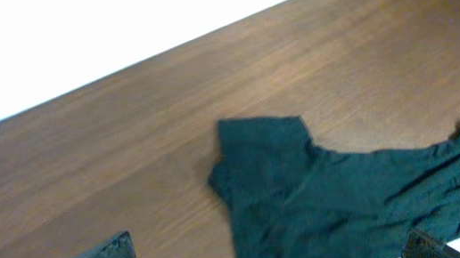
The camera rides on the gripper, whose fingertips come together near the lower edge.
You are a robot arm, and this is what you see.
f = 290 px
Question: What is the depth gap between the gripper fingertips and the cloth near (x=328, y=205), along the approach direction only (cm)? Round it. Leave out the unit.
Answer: 26

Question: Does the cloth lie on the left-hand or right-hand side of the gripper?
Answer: right

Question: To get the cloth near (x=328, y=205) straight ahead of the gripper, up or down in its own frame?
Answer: down

